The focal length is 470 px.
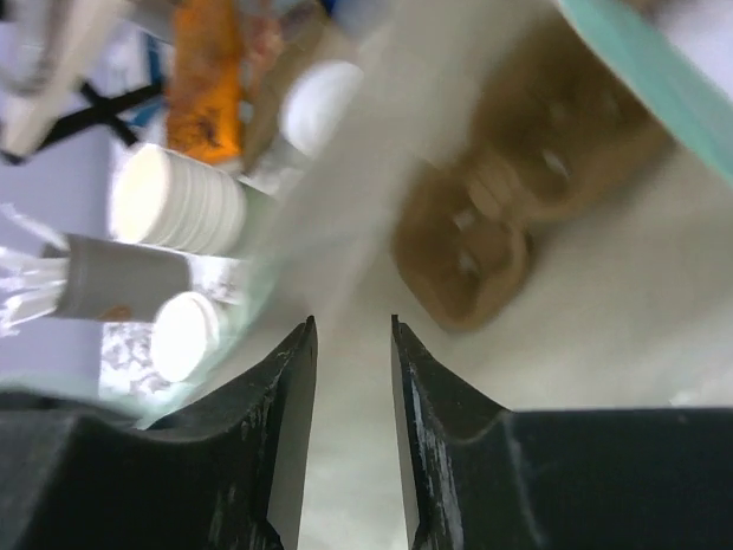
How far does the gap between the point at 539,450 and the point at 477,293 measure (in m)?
0.30

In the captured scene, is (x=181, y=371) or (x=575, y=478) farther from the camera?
(x=181, y=371)

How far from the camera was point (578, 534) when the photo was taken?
2.9cm

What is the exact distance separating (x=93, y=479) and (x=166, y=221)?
0.37 m

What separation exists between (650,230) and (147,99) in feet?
2.16

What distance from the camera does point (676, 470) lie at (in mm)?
31

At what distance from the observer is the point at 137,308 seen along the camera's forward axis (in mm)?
600

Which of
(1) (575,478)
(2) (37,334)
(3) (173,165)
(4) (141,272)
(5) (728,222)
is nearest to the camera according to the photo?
(1) (575,478)

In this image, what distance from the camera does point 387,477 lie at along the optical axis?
0.37 meters

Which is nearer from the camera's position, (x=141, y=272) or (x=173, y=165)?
(x=173, y=165)

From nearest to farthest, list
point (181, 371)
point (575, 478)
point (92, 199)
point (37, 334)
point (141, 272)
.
1. point (575, 478)
2. point (181, 371)
3. point (141, 272)
4. point (37, 334)
5. point (92, 199)

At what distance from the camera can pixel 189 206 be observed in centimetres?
38.7

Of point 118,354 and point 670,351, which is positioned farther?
point 118,354

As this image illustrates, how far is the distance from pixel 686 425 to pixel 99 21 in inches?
18.70

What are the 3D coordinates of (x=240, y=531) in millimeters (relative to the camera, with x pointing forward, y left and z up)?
(69, 19, -38)

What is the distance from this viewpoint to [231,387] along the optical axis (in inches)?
3.70

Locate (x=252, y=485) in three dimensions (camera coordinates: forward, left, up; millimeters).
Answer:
(71, 17, -32)

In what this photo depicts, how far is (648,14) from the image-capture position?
1.072 ft

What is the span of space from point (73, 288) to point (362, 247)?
0.38m

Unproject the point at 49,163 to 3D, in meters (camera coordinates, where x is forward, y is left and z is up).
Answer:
(0.814, 0.559, 0.196)

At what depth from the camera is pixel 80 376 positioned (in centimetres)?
78.5

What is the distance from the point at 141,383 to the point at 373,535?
1.577ft

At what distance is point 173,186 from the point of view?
0.38 m
